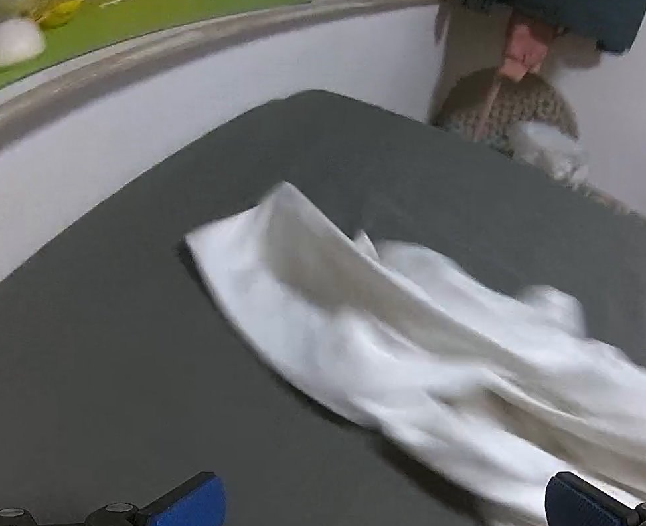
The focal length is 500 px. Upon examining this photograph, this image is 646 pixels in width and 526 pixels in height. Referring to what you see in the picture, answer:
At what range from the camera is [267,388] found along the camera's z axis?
1.003 ft

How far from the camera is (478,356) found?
30.6 centimetres

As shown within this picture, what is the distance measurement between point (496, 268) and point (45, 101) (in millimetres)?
418

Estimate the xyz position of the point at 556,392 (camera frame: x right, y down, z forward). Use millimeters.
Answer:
(156, 84, 292)

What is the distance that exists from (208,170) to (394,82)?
818 mm

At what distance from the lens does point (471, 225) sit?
499 mm

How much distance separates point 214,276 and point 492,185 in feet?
1.248

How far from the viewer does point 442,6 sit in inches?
49.49

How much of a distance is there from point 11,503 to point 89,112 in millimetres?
318

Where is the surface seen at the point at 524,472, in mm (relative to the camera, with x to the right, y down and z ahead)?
(121, 124, 256)

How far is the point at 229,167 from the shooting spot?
51.2 cm

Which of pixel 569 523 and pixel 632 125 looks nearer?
pixel 569 523

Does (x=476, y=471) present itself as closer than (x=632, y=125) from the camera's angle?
Yes

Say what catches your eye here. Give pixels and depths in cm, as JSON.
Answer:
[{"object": "dark grey bed", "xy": [87, 328], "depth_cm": 32.1}, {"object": "curved ledge", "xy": [176, 38], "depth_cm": 42.5}, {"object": "white garment", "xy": [452, 361], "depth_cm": 30.7}]

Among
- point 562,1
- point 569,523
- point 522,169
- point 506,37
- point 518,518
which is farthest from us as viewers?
point 506,37

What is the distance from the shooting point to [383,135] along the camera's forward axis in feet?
2.077

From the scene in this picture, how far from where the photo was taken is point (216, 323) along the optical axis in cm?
34.3

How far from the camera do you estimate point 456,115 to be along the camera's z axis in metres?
1.635
